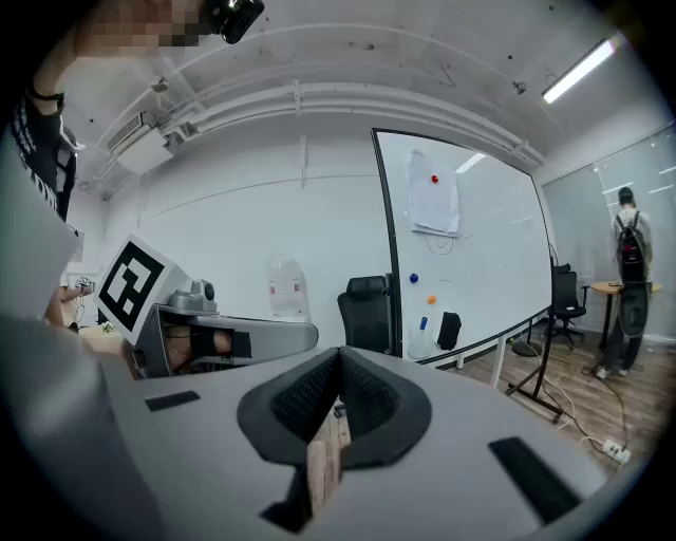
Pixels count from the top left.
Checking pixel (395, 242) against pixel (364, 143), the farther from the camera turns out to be pixel (364, 143).
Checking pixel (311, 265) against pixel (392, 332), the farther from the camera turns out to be pixel (311, 265).
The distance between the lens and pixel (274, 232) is 1.46 m.
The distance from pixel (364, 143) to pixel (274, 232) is 1.48 m.
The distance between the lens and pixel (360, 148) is 1.57 m.
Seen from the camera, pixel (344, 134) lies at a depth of 1.58 m.
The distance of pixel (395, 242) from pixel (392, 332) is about 0.28 m.
